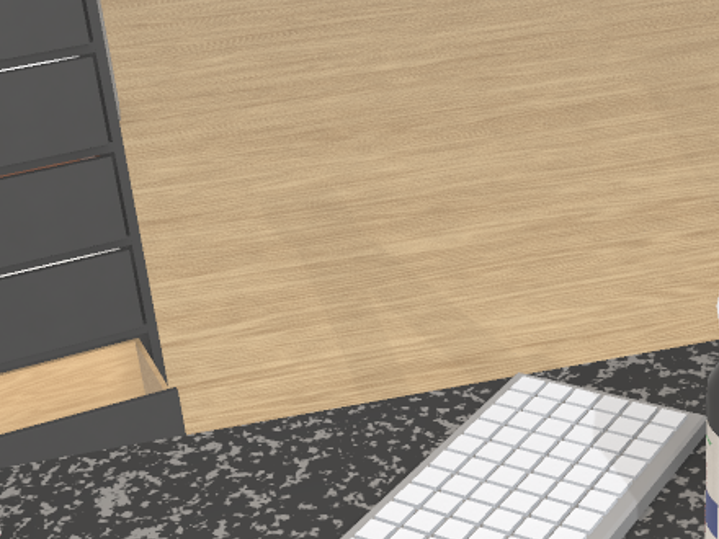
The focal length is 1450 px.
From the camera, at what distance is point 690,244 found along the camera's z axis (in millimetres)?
2695

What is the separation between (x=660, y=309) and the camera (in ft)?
8.101

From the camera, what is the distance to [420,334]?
247.5cm

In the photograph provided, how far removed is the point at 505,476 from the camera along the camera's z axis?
807 mm

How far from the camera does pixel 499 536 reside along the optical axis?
0.756 metres

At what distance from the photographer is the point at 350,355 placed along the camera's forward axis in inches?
95.72
